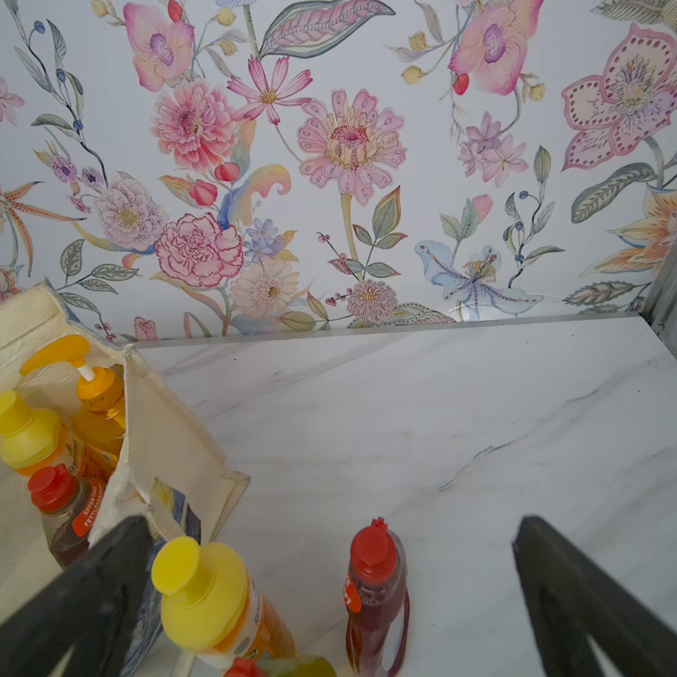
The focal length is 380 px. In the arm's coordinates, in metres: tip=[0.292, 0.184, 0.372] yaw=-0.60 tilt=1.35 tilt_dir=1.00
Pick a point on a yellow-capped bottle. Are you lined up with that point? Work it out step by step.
Yellow-capped bottle: pixel (220, 619)
Going straight down, the gripper lands: below the image
Error right in the image ≈ -0.090 m
Error up in the image ≈ 0.028 m
Image right, in the arm's axes = (cos(yaw), sin(yaw)) = (cos(-0.60), sin(-0.60)) = (0.825, -0.565)
Image up, in the arm's axes = (-sin(yaw), cos(yaw)) = (0.565, 0.825)
Move = error right × image right + error up × image up = -0.090 × (0.825, -0.565) + 0.028 × (0.565, 0.825) = (-0.058, 0.074) m
Target = tip + move = (0.292, 0.184) + (-0.058, 0.074) = (0.234, 0.258) m
Length of the move = √((-0.058)² + 0.074²) = 0.094 m
Lined up (within 0.02 m)? 0.094 ≥ 0.02, so no
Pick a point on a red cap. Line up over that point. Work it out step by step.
Red cap: pixel (374, 555)
Going straight down, the gripper lands: below the image
Error right in the image ≈ 0.002 m
Error up in the image ≈ 0.055 m
Image right, in the arm's axes = (cos(yaw), sin(yaw)) = (cos(-0.60), sin(-0.60)) = (0.825, -0.565)
Image up, in the arm's axes = (-sin(yaw), cos(yaw)) = (0.565, 0.825)
Move = error right × image right + error up × image up = 0.002 × (0.825, -0.565) + 0.055 × (0.565, 0.825) = (0.033, 0.044) m
Target = tip + move = (0.292, 0.184) + (0.033, 0.044) = (0.325, 0.228) m
Length of the move = √(0.033² + 0.044²) = 0.055 m
Lined up before moving (within 0.02 m)? 0.055 ≥ 0.02, so no
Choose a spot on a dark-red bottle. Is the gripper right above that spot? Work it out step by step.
Dark-red bottle: pixel (374, 596)
Going straight down, the gripper lands: below the image
Error right in the image ≈ -0.001 m
Error up in the image ≈ 0.044 m
Image right, in the arm's axes = (cos(yaw), sin(yaw)) = (cos(-0.60), sin(-0.60)) = (0.825, -0.565)
Image up, in the arm's axes = (-sin(yaw), cos(yaw)) = (0.565, 0.825)
Move = error right × image right + error up × image up = -0.001 × (0.825, -0.565) + 0.044 × (0.565, 0.825) = (0.024, 0.037) m
Target = tip + move = (0.292, 0.184) + (0.024, 0.037) = (0.316, 0.221) m
Length of the move = √(0.024² + 0.037²) = 0.044 m
Lined up (within 0.02 m)? 0.044 ≥ 0.02, so no
